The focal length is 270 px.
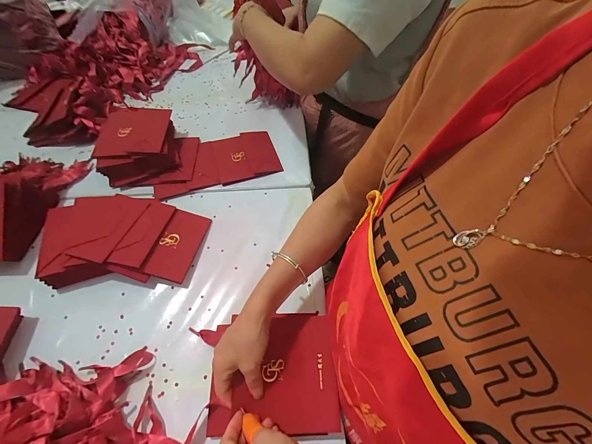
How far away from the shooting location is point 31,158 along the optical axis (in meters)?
0.618

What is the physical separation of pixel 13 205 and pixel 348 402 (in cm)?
63.7

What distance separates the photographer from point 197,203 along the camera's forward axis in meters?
0.564

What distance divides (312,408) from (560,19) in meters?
0.424

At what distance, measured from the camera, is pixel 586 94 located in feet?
0.410

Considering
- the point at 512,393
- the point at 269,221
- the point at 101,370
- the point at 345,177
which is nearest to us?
the point at 512,393

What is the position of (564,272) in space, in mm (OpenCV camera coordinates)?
(125, 23, 125)

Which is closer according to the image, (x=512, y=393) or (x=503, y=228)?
(x=512, y=393)

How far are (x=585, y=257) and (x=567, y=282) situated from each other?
1.3cm

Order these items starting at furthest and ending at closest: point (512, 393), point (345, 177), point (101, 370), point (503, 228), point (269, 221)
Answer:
point (269, 221) > point (101, 370) > point (345, 177) > point (503, 228) > point (512, 393)

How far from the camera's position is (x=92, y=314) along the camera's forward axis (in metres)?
0.449

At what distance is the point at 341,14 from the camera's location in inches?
16.14

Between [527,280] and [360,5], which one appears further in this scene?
[360,5]

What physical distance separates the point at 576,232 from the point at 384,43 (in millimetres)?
460

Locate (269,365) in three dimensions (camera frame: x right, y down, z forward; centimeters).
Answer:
(-3.5, 19.4, 36.4)

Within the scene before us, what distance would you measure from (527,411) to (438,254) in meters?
0.081

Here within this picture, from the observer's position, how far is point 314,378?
1.201 feet

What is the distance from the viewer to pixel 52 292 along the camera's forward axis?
0.463 meters

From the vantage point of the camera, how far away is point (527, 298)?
0.133 meters

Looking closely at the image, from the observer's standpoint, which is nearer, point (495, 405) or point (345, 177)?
point (495, 405)

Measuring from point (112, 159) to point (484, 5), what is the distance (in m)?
0.617

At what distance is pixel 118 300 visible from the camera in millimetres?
460

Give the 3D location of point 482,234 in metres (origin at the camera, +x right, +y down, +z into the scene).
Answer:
(0.107, 0.007, 0.154)
